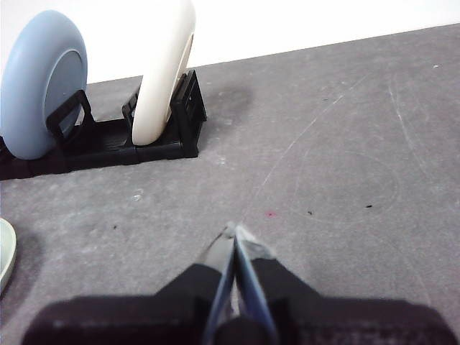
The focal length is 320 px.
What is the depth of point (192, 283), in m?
0.084
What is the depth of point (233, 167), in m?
0.386
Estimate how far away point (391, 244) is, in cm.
25.6
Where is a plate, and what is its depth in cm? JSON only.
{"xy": [47, 65], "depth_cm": 36.6}
